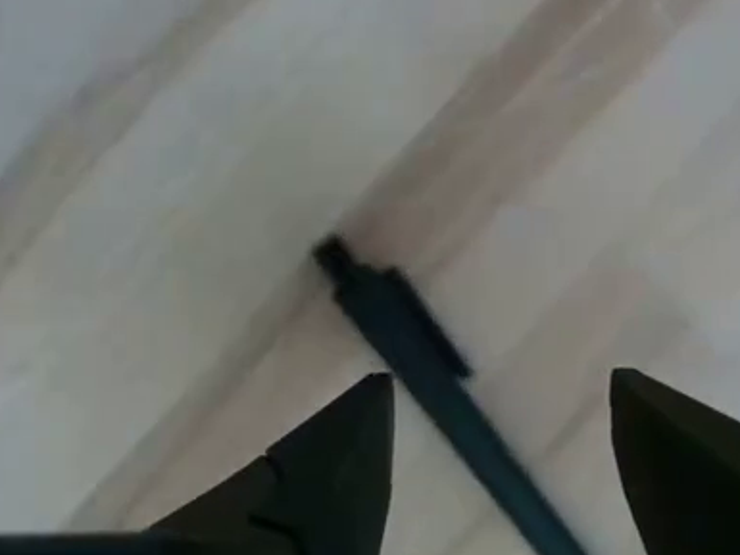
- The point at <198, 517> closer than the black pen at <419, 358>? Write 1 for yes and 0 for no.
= 1
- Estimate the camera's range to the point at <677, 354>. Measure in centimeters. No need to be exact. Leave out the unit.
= 14
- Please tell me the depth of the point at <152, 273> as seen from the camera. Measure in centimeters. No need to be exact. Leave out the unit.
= 12
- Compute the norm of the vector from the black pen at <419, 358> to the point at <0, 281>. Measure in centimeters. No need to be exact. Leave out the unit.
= 8
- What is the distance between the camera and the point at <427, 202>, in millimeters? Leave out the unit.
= 124
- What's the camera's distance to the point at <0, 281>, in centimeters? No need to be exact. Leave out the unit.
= 12
